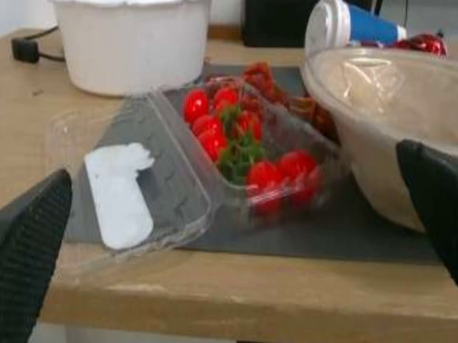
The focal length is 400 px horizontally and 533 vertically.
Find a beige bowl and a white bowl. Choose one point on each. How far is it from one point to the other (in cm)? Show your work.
Beige bowl: pixel (433, 119), depth: about 32.3 cm
White bowl: pixel (132, 34), depth: about 45.9 cm
Difference in the image plane: about 28.1 cm
Depth difference = 45.9 - 32.3 = 13.6 cm
Straight-line distance = sqrt(difference in the image plane^2 + depth difference^2) = sqrt(28.1^2 + 13.6^2) = 31.2 cm
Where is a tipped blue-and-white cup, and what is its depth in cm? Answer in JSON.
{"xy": [348, 24], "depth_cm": 51.4}
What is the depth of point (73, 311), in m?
0.229
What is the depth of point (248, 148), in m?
0.321
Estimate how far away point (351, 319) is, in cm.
21.4
